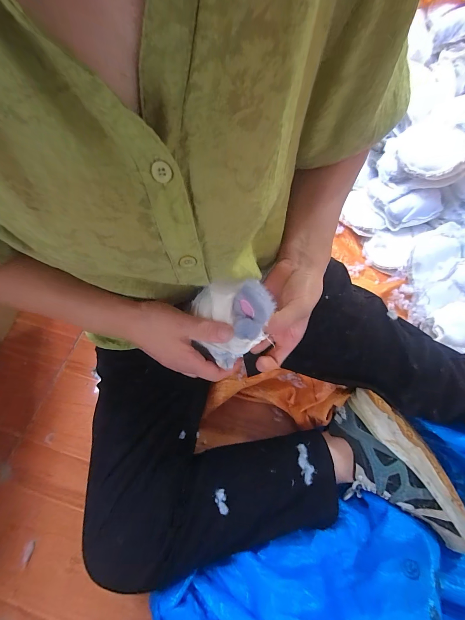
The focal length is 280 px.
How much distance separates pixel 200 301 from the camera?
11.58 inches

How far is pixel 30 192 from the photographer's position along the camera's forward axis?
0.512 ft

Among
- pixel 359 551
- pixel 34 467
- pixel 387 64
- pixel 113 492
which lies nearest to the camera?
pixel 387 64

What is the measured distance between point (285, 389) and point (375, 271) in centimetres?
39.6

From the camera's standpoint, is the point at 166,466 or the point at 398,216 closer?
the point at 166,466

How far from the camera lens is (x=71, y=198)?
6.48 inches

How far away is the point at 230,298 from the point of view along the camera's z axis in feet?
0.906

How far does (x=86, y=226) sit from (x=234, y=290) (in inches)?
5.56

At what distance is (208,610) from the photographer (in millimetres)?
354

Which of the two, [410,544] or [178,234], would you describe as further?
[410,544]

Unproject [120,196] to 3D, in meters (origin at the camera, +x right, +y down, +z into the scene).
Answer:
(-0.069, -0.069, 0.176)

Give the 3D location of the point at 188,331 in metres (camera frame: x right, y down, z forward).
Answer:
(-0.045, 0.023, 0.277)

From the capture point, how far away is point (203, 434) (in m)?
0.510

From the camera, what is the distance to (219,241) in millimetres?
221

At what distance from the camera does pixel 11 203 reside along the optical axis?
156 mm

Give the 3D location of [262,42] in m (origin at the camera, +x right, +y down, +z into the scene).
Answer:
(0.017, -0.146, 0.161)

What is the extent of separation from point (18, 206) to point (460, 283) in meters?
0.765

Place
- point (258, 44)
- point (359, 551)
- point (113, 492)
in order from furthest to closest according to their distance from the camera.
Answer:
point (359, 551) → point (113, 492) → point (258, 44)

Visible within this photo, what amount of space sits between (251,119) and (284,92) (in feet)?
0.076

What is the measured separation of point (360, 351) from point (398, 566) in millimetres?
296

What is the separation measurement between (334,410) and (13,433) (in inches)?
22.91

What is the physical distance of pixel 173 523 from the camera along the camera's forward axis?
345mm

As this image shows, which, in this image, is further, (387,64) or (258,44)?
(387,64)
